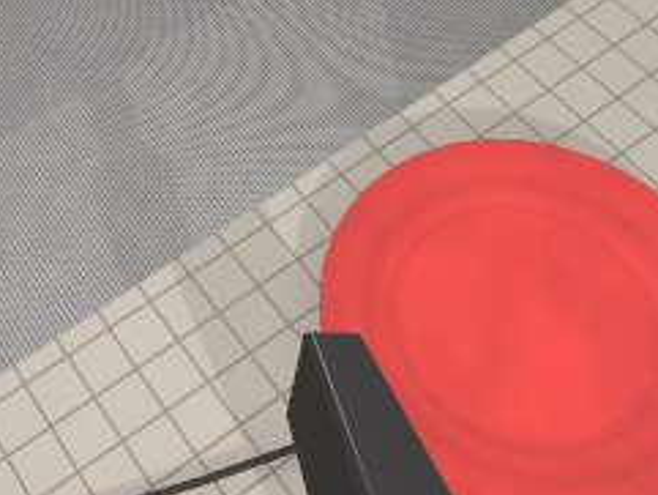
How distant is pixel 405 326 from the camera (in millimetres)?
428

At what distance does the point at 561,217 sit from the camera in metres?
0.476

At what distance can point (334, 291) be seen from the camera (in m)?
0.416

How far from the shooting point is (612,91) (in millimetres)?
531

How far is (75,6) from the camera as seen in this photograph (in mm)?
1572

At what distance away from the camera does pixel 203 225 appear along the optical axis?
1.415 metres

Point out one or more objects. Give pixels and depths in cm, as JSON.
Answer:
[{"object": "plate", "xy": [550, 337], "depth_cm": 44.5}]

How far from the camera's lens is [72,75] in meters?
1.494

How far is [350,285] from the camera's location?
1.383 ft
